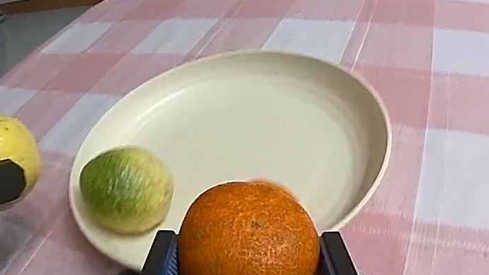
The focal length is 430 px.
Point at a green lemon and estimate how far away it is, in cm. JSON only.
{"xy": [126, 189], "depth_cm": 22.3}
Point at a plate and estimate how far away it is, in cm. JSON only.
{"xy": [263, 105], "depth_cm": 31.8}
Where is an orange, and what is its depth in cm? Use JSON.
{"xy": [249, 252], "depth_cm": 10.6}
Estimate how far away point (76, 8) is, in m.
2.063
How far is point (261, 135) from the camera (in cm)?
29.3
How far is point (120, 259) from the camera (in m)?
0.207
